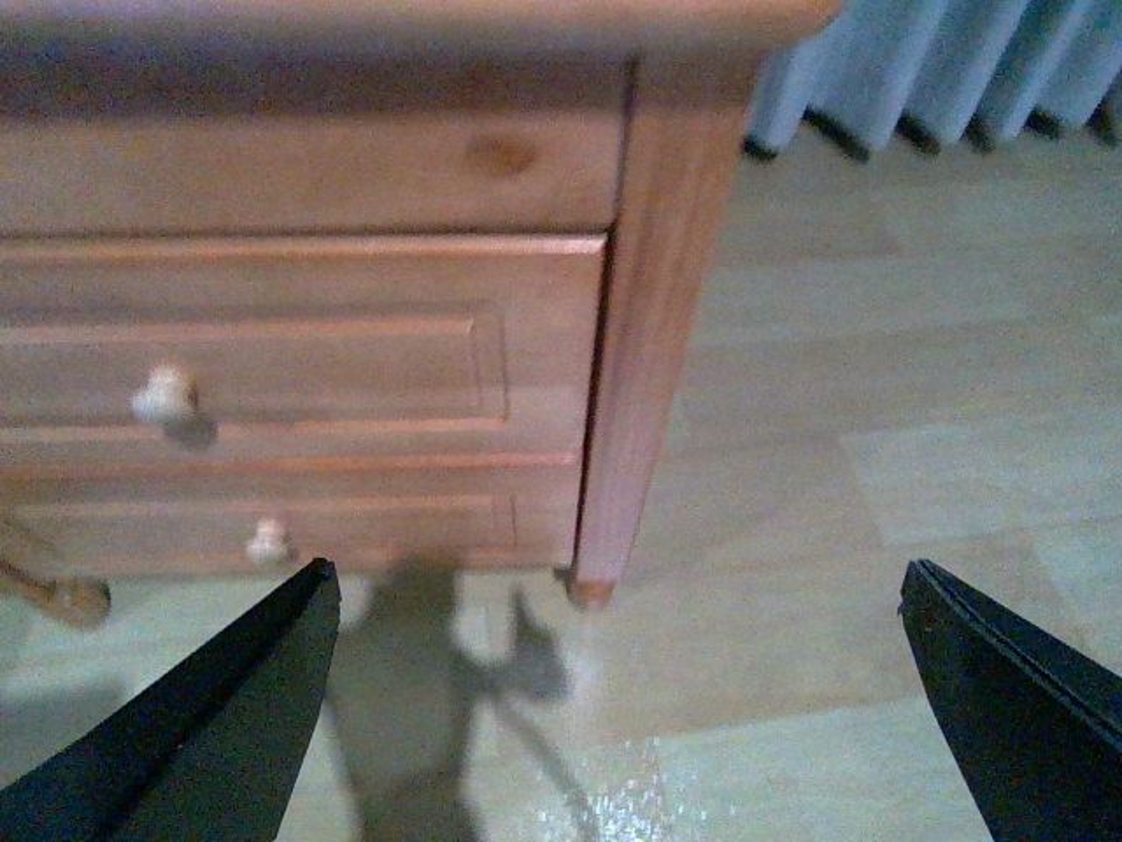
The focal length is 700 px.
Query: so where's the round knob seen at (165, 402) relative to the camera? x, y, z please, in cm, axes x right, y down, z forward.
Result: (-16.8, -1.1, 29.5)
